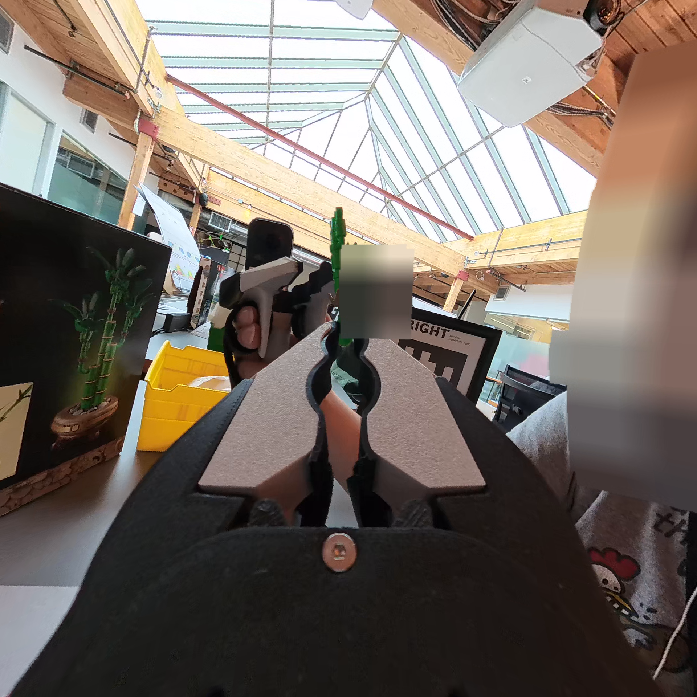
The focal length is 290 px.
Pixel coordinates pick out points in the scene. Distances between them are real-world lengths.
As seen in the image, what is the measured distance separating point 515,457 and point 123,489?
15.49 inches

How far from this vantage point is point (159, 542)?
0.055 meters

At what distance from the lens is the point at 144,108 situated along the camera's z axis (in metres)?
4.887

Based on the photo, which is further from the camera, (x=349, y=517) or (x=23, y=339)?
(x=349, y=517)

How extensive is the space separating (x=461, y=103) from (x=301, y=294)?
6.312m

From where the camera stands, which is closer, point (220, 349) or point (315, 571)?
point (315, 571)

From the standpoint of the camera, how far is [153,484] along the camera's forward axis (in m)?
0.065

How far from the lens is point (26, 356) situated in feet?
0.752

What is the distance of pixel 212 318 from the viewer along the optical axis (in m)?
0.751

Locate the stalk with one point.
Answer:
[337,245]

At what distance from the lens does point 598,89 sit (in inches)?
89.12

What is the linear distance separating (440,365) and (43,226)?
62.4 cm

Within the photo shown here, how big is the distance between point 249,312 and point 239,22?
683.6cm

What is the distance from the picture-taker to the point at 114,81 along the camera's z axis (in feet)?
15.523

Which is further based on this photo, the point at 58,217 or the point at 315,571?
the point at 58,217

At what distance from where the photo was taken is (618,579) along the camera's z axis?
0.896ft

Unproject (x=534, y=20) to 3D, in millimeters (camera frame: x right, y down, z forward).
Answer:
(901, -1589, 1417)

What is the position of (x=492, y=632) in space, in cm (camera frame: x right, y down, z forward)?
(2.0, 4.0, 4.1)
